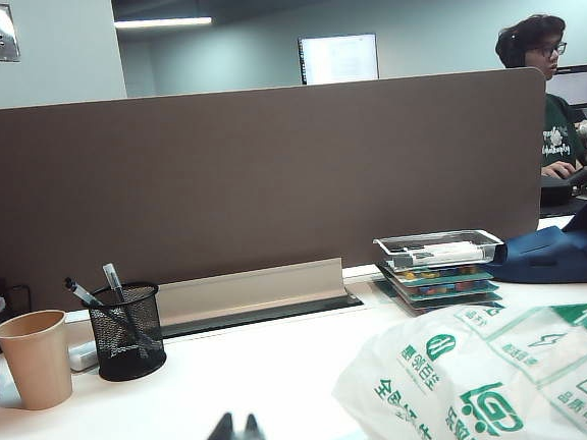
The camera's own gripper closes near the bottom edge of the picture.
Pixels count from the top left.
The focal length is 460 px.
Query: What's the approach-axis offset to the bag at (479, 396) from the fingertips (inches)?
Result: 4.7
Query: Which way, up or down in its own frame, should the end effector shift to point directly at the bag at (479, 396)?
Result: down
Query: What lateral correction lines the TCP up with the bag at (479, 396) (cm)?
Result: right 11.6
